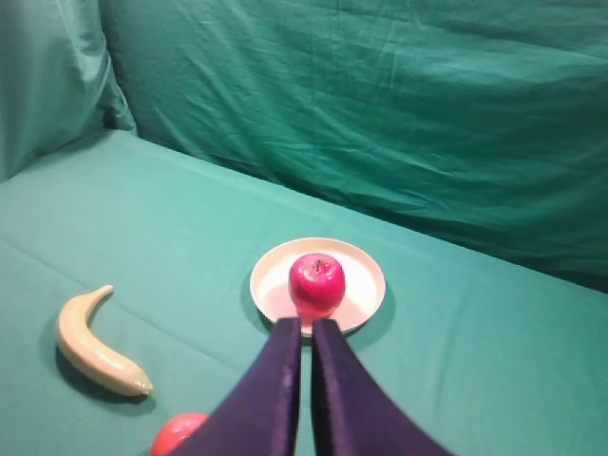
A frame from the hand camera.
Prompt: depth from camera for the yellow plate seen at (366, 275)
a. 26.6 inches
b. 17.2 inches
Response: a. 26.6 inches

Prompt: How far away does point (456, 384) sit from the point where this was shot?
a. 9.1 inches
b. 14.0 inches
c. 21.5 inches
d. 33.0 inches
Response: c. 21.5 inches

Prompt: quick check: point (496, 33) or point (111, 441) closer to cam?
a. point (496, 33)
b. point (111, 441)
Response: b. point (111, 441)

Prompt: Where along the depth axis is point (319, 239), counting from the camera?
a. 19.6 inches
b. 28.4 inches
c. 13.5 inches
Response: b. 28.4 inches

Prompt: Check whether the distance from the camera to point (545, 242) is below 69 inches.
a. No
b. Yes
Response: b. Yes

